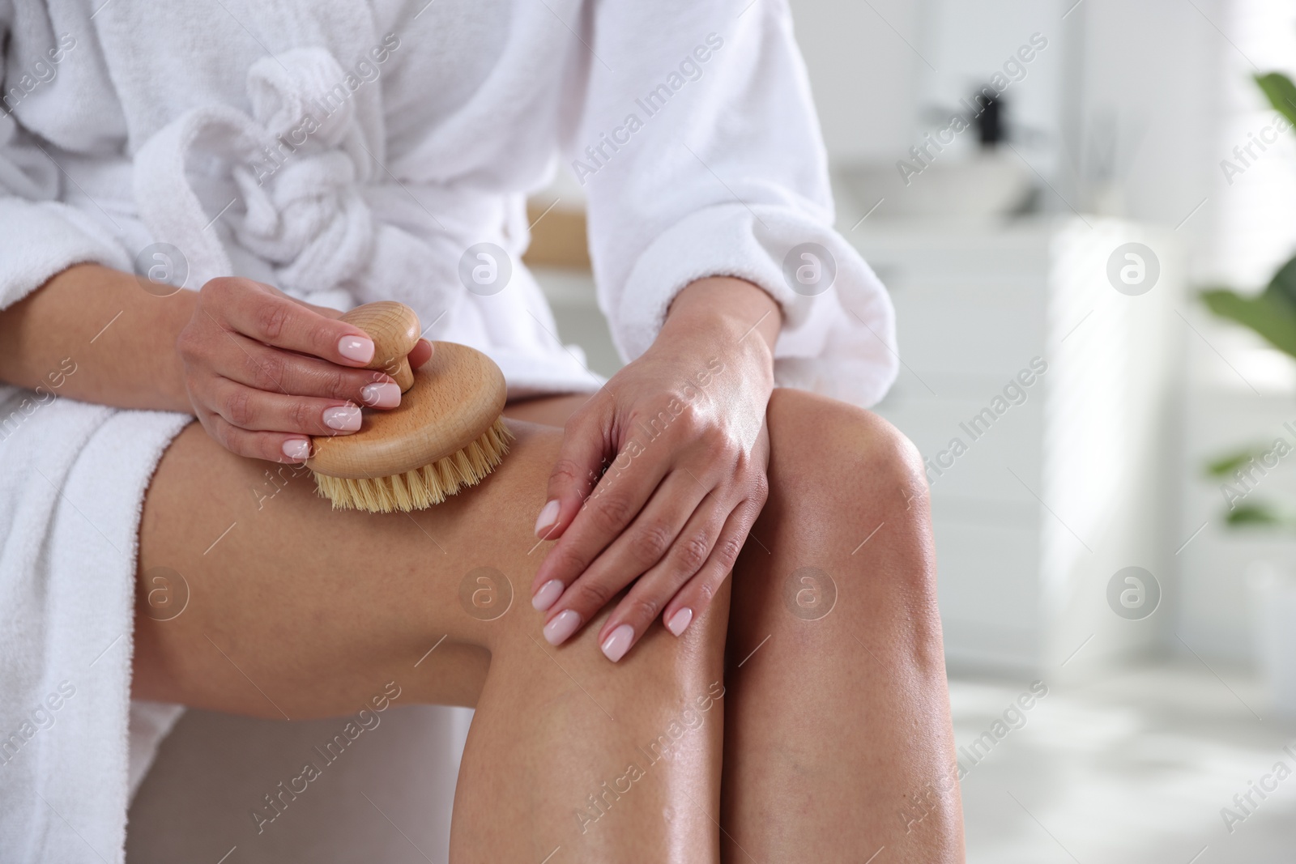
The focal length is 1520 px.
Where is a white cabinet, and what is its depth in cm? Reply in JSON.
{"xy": [1037, 423], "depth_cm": 245.2}
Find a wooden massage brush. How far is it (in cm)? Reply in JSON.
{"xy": [418, 427], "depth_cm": 67.0}
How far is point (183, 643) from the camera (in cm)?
76.7
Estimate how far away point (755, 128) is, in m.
0.965
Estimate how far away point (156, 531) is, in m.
0.753
